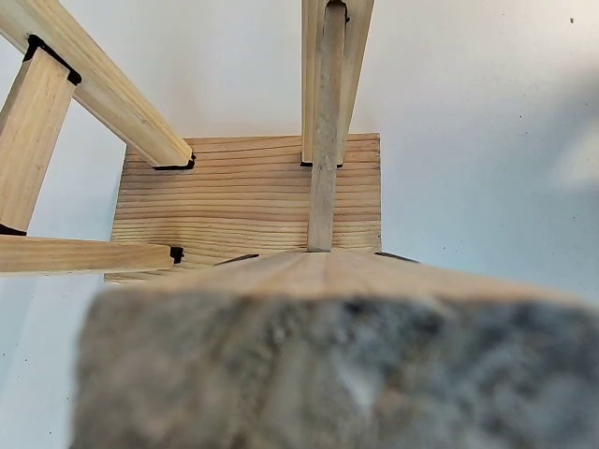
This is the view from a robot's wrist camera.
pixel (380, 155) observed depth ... 0.267 m.
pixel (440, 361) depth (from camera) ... 0.078 m.
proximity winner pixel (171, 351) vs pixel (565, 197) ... Pixel (171, 351).
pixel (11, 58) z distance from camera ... 0.339 m.
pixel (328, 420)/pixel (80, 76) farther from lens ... Pixel (80, 76).
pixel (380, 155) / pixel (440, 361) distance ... 0.223 m.
